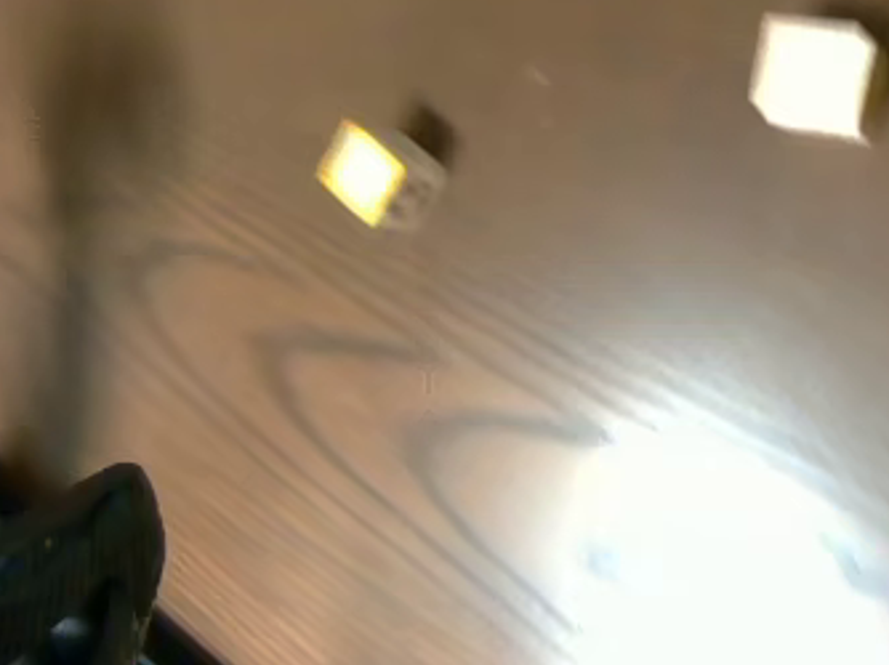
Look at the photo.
Input: Treating the picture as a map oriented with south at the top, which is further south: the cube @ <384, 179> or the whitish block @ <818, 51>?
Output: the whitish block
Input: Someone behind the camera is looking at the whitish block @ <818, 51>. Which way should they turn their head to see the cube @ <384, 179>, right or left?
Output: left
Input: If the cube @ <384, 179> were pushed sideways until it fit snugly against the whitish block @ <818, 51>, which way would it travel in the photo, right or left?
Output: right
